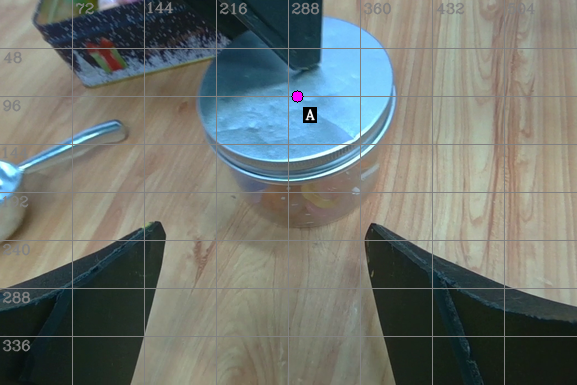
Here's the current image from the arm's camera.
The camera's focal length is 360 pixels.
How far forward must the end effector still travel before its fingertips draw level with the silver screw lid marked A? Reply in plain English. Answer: 4.0 centimetres in the pointing direction.
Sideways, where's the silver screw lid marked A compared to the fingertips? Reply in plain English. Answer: Close to 1.3 centimetres to the right.
